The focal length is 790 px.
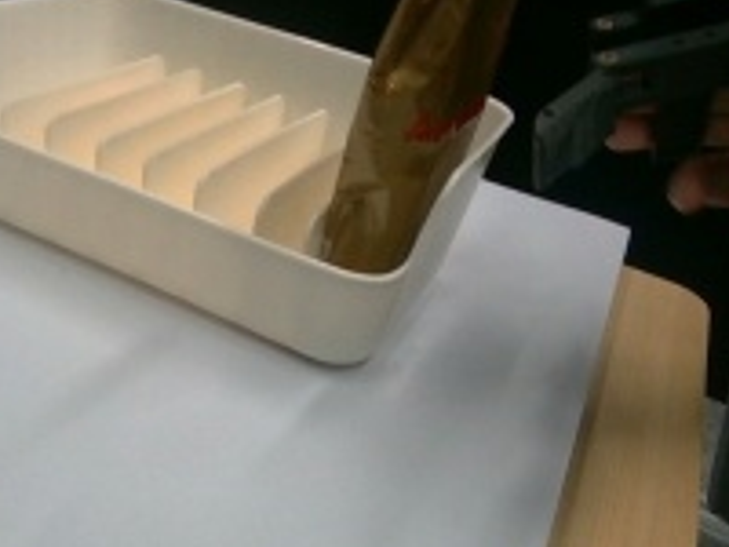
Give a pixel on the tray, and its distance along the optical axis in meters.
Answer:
(114, 224), 0.330 meters

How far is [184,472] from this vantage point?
25.9cm

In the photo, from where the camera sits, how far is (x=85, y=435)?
0.261m

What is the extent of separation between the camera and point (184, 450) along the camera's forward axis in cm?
26.7

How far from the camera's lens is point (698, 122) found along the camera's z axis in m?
0.307

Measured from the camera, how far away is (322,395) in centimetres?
31.4

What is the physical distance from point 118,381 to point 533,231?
30.2 centimetres

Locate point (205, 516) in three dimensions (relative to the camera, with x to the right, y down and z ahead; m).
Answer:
(-0.051, 0.078, 0.245)

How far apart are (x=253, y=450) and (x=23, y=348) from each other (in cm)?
10.0

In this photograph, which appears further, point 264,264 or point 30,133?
point 30,133

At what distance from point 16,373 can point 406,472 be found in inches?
5.85

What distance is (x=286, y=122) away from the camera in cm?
42.5

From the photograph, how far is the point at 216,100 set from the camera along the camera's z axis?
15.83 inches

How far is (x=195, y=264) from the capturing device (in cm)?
32.3

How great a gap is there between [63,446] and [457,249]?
26.6cm

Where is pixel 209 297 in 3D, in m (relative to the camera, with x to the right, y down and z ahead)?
(-0.066, 0.010, 0.331)

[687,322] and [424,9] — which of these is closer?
[424,9]

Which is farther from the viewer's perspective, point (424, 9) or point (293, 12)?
point (293, 12)

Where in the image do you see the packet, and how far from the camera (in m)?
[424, 96], 0.290 m
